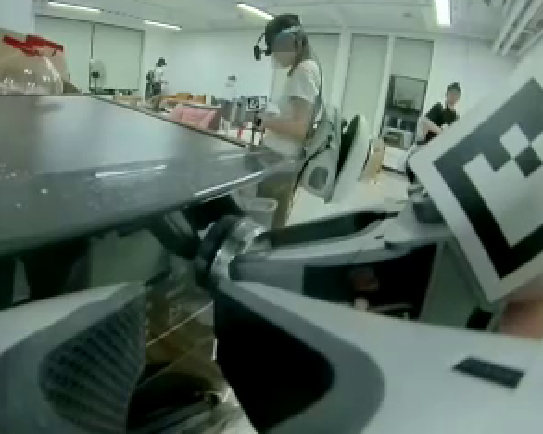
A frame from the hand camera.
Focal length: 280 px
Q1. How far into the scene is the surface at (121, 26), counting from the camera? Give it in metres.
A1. 3.9 m

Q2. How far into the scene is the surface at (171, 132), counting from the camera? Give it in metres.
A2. 0.3 m

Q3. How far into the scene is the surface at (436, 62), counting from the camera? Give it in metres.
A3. 4.7 m

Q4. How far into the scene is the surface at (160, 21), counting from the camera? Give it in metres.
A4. 4.0 m

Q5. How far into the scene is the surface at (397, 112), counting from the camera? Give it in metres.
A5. 5.6 m

